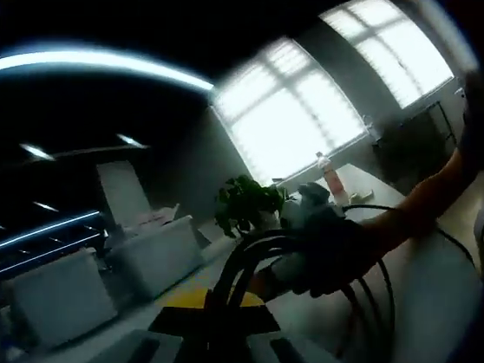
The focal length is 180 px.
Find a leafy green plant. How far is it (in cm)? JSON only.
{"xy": [242, 199], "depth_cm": 92.4}
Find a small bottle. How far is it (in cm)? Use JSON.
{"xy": [323, 163], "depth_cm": 71.0}
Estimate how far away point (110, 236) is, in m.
0.726
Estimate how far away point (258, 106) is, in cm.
234.7
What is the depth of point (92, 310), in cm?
43.5
